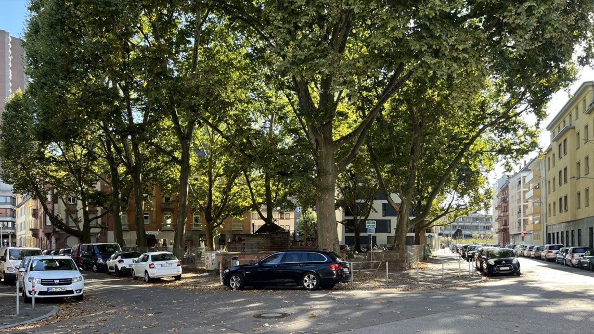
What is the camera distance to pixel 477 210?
52.3 m

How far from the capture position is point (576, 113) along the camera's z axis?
5584cm

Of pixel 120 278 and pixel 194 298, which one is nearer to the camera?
pixel 194 298

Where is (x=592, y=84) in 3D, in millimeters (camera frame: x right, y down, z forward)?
(26241, -7329, 49875)

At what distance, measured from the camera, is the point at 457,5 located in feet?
48.8

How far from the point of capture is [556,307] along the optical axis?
13.0 metres

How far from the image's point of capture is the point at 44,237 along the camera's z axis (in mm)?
74625

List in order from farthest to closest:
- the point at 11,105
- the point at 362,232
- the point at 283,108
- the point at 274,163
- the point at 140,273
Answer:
1. the point at 362,232
2. the point at 11,105
3. the point at 283,108
4. the point at 140,273
5. the point at 274,163

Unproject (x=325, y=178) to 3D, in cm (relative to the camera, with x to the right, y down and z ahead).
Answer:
(113, 46, 2200)

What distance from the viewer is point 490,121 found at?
30234 millimetres

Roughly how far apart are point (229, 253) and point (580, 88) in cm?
4058

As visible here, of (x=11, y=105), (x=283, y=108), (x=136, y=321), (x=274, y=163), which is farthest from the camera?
(x=11, y=105)

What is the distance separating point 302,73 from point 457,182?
27.9 m

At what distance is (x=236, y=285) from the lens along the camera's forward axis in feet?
64.7

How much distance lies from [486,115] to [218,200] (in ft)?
81.5

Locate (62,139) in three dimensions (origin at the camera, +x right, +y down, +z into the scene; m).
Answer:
(-12.31, -1.43, 29.41)

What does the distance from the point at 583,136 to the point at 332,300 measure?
46.4m

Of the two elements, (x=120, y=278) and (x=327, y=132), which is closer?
(x=327, y=132)

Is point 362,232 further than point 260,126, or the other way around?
point 362,232

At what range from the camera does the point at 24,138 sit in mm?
37500

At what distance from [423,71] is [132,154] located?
24065 millimetres

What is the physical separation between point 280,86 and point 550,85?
41.1ft

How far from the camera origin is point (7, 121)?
3825cm
